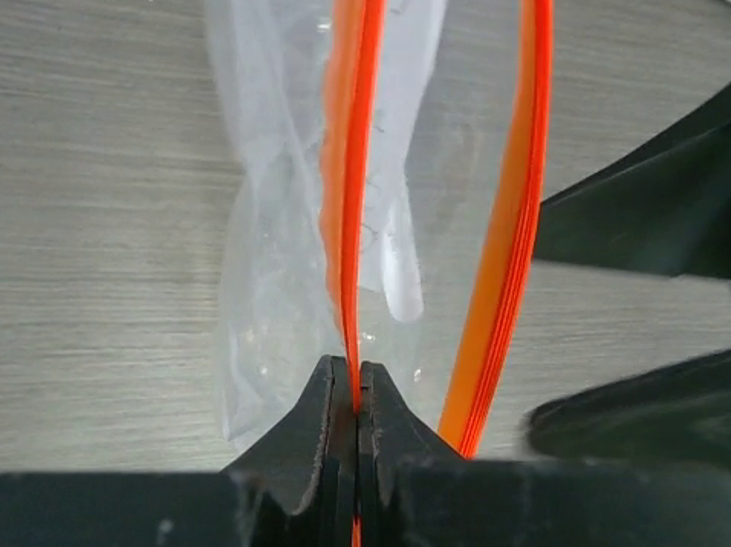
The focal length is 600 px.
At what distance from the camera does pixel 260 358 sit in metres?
0.372

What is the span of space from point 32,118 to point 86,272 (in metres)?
0.085

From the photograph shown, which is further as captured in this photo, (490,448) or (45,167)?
(490,448)

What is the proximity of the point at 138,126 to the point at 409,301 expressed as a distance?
0.196 meters

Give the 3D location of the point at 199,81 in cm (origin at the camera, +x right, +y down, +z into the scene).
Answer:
(-9.4, -10.8, 34.3)

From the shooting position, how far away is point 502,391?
0.436m

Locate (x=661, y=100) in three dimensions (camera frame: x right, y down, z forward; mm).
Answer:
(222, -130, 452)

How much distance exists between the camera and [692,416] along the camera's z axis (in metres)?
0.119

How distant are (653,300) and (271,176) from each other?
31.6 centimetres

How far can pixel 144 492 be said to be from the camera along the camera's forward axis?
0.109 ft

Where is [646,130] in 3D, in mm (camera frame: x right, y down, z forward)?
(210, -107, 450)

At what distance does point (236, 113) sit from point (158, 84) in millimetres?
45

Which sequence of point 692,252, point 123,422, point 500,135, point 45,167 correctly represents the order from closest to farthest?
1. point 692,252
2. point 45,167
3. point 123,422
4. point 500,135

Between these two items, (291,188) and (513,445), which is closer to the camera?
(291,188)

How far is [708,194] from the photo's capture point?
0.174 meters

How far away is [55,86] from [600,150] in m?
0.355

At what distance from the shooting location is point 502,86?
1.333 feet

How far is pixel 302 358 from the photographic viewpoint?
37.9 cm

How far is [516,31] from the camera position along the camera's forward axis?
0.405 metres

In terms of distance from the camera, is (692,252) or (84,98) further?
(84,98)

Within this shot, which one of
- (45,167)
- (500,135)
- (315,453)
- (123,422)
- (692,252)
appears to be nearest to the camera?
(315,453)

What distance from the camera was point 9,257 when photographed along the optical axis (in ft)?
1.051

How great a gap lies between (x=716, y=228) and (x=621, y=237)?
2.8 cm
